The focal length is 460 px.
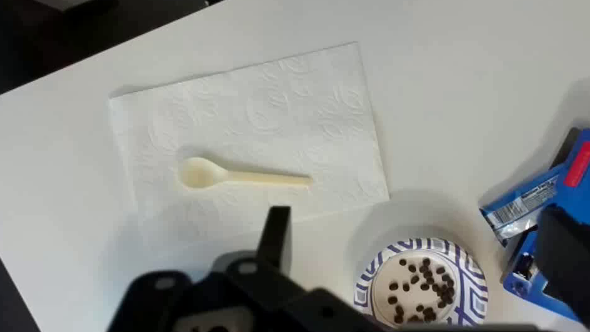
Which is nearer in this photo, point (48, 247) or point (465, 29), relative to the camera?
point (465, 29)

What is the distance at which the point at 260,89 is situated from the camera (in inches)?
20.31

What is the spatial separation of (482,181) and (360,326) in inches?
18.65

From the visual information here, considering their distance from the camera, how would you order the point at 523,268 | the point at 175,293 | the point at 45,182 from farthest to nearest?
the point at 45,182 → the point at 523,268 → the point at 175,293

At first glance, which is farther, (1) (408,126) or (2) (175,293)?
(1) (408,126)

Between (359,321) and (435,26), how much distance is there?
1.539 feet

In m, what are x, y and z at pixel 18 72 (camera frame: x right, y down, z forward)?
(-0.487, -0.165, 0.852)

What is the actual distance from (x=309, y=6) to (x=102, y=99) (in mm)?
251

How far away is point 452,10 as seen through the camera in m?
0.492

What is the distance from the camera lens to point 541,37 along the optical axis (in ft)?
1.605

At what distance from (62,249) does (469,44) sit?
20.52 inches

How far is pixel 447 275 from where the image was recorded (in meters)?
0.527

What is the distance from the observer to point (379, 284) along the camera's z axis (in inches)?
20.99

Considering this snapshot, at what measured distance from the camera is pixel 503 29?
0.491 metres

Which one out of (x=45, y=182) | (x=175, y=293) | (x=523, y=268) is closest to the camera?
(x=175, y=293)

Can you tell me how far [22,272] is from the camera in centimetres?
56.3

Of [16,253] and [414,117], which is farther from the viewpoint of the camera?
[16,253]

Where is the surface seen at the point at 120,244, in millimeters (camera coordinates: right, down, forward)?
(-202, 92, 549)

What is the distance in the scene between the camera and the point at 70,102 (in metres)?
0.532

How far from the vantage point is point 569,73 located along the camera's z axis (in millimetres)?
492

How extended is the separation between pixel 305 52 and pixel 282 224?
0.393 m

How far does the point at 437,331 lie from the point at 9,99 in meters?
0.573

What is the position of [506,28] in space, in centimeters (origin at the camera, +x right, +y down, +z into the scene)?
(23.1, -15.0, 49.0)
